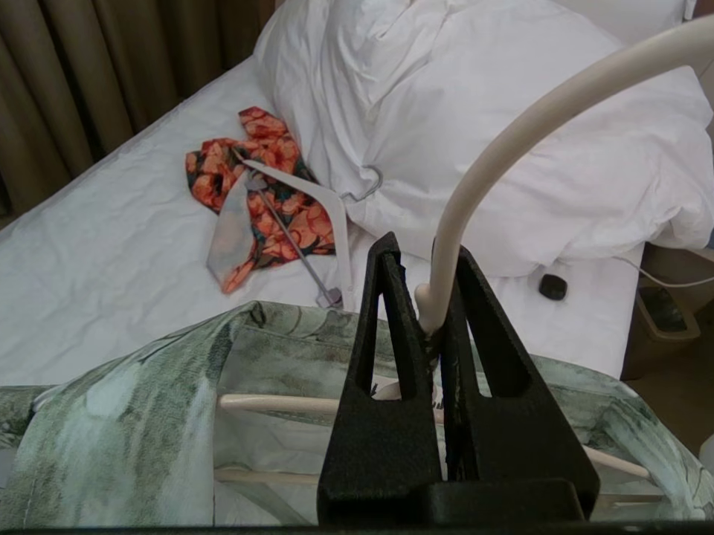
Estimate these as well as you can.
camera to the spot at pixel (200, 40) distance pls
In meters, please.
1.915 meters
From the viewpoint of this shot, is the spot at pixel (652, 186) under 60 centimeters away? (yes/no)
no
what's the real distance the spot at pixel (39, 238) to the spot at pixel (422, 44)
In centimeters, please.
82.5 centimeters
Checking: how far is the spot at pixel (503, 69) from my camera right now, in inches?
34.9 inches
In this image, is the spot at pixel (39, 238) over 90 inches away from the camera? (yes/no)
no
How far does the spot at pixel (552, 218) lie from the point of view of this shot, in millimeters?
912 millimeters
